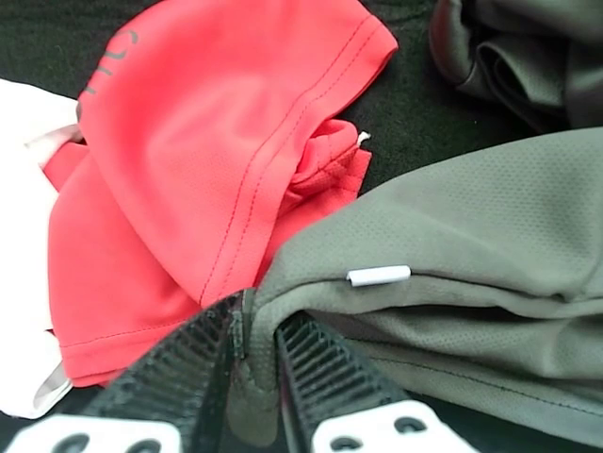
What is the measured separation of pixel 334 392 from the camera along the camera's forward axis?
0.288 ft

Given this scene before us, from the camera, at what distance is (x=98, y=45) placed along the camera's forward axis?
276 mm

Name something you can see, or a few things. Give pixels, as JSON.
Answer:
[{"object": "red shirt", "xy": [207, 142]}, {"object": "grey shirt", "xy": [452, 255]}, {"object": "white cloth", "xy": [24, 311]}]

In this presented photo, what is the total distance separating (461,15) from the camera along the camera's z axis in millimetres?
184

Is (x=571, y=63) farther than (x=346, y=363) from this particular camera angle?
Yes

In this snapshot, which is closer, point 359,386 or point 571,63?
point 359,386

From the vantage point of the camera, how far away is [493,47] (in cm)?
18.1

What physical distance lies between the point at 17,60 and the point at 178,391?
1.071ft

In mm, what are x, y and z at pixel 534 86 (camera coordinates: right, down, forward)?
(97, -56, 178)

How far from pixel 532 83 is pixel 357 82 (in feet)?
0.248

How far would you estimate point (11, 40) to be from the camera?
313 mm

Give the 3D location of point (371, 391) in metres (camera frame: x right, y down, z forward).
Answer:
(0.015, 0.035, 0.088)

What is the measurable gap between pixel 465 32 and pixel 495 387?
5.73 inches

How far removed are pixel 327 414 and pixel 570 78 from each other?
0.538 feet

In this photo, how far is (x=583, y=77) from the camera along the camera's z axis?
0.545ft

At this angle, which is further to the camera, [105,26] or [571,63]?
[105,26]

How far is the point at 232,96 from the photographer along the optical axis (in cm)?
20.1

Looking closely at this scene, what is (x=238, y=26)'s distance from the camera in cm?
20.5
